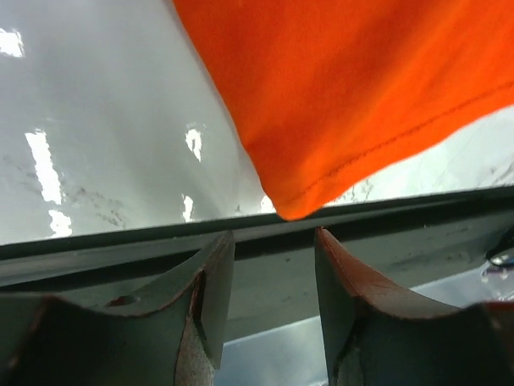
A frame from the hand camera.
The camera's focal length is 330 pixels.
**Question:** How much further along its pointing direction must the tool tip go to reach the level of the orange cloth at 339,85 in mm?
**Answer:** Roughly 21 mm

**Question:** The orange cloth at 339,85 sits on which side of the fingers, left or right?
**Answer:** Right

